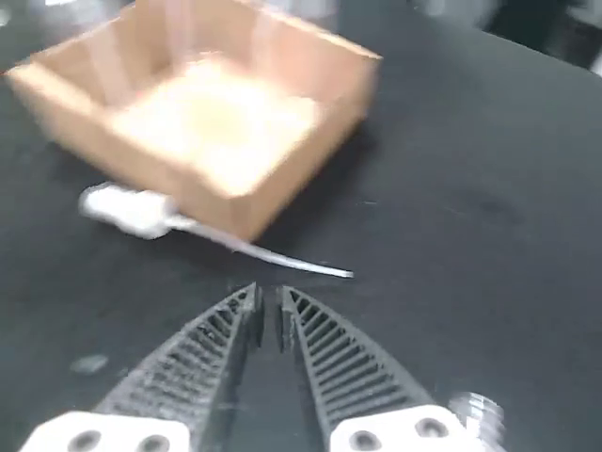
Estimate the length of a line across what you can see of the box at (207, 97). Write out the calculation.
Actual span ≈ 18.2 cm
Endpoints: (82, 35), (327, 157)
Span in pixels = √((327 - 82)² + (157 - 35)²) = 274 px
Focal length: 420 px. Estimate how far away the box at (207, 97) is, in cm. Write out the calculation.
Depth = focal length · actual span / span in pixels = 420 · 18.2 / 274 = 27.9 cm
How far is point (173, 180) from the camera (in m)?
0.233
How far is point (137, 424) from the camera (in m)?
0.075
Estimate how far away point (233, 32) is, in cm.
32.7
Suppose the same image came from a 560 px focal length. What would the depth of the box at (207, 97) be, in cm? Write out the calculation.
Depth = focal length · actual span / span in pixels = 560 · 18.2 / 274 = 37.2 cm
